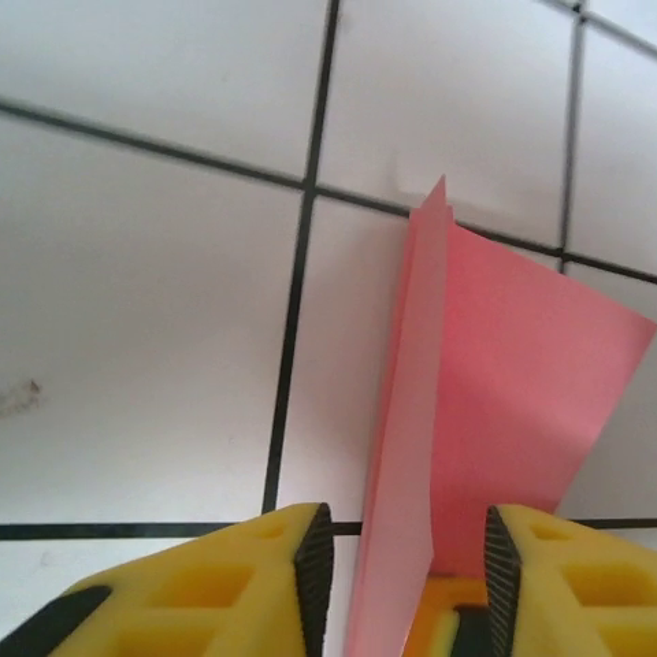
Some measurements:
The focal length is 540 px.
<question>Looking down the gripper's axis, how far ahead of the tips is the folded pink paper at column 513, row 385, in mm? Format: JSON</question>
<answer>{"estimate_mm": 94}</answer>
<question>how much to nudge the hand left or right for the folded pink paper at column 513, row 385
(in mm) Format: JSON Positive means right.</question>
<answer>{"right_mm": 38}</answer>
